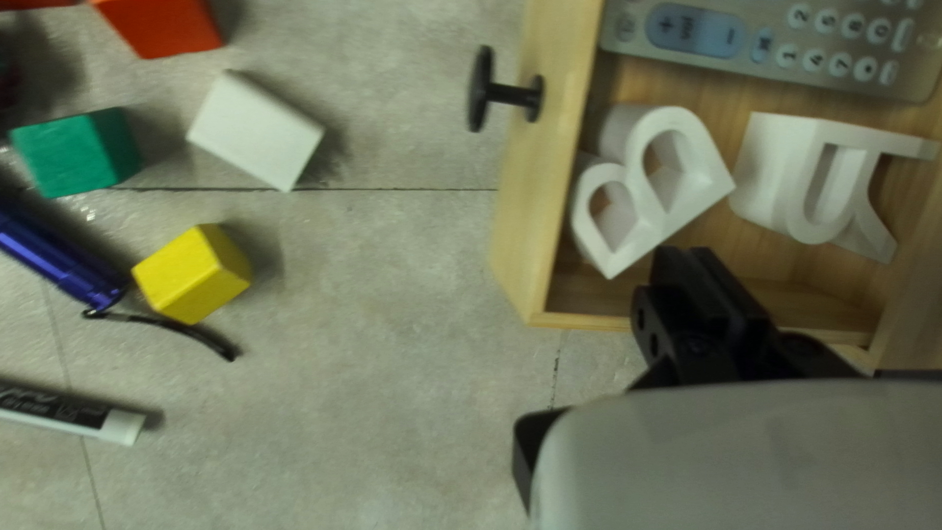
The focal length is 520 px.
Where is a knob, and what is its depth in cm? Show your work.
Location: (503, 89)
Edges: (468, 88), (542, 92)
Span in pixels = √((542 - 468)² + (92 - 88)²) = 74 px
Actual span ≈ 2.7 cm
Distance from the camera = focal length · actual span / span in pixels = 520 · 2.7 / 74 = 19.0 cm
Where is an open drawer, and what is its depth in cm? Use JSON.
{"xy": [526, 222], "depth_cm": 19.8}
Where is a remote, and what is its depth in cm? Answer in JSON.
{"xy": [758, 43], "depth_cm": 20.9}
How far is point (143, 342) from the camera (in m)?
0.30
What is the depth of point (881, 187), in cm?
24.4
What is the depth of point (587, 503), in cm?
6.7
